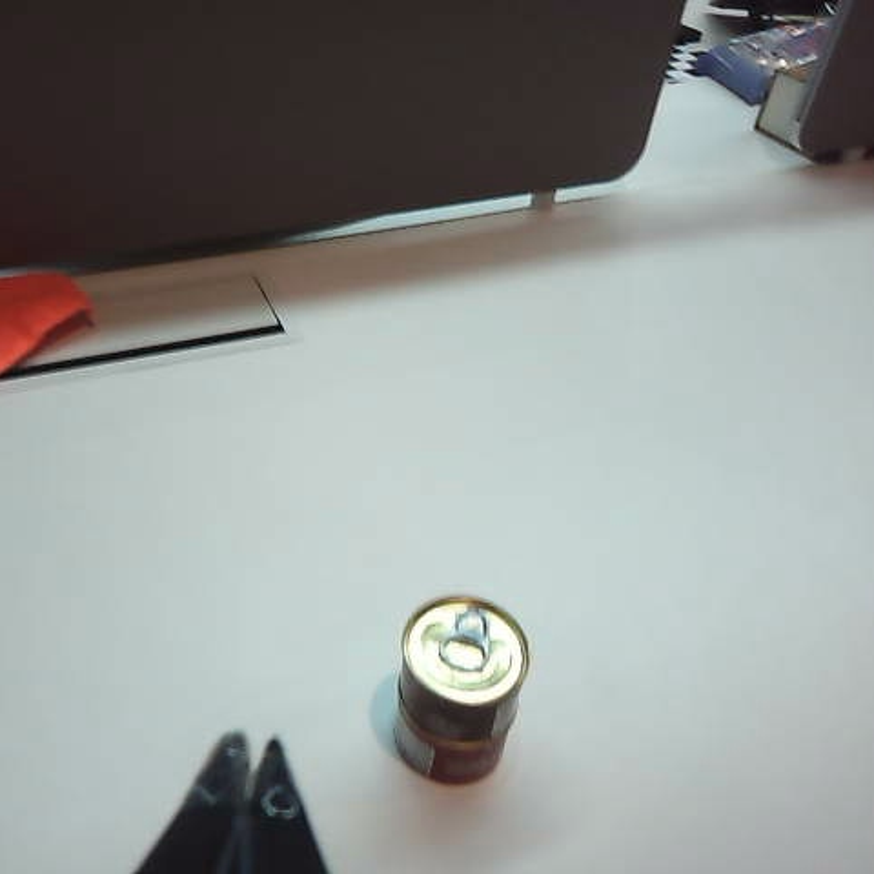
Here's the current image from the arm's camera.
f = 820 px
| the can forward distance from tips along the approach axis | 20.6 cm |
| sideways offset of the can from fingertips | Right: 6.2 cm |
